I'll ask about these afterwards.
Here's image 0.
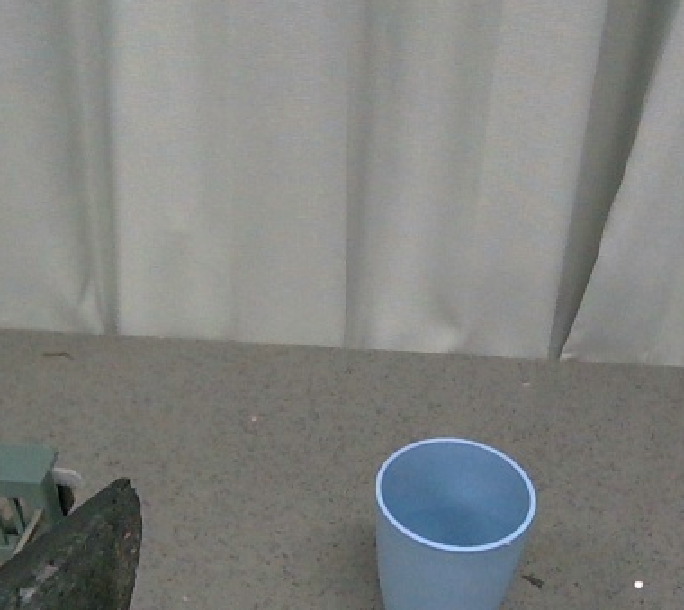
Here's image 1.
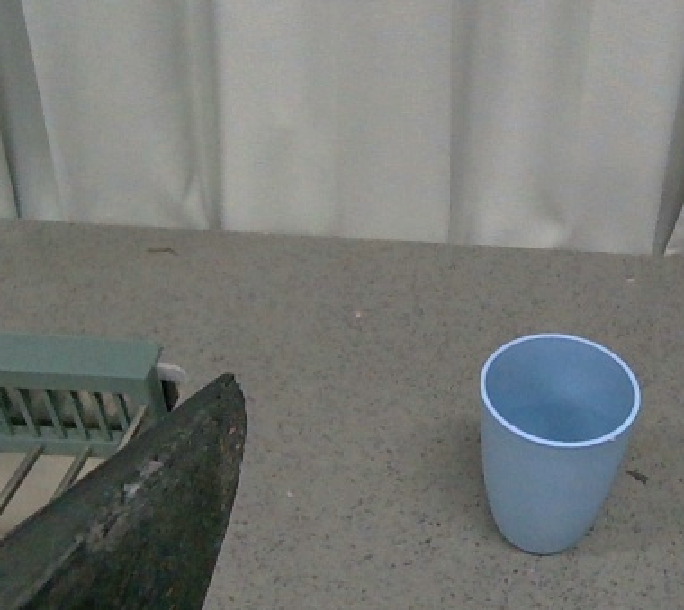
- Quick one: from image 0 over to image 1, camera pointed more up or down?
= down
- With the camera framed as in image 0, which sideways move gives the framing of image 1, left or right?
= left
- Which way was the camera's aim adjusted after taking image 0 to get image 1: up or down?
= down
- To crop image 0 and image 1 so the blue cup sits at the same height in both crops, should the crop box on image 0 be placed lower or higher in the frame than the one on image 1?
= lower
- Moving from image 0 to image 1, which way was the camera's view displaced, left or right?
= left
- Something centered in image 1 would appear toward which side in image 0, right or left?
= left
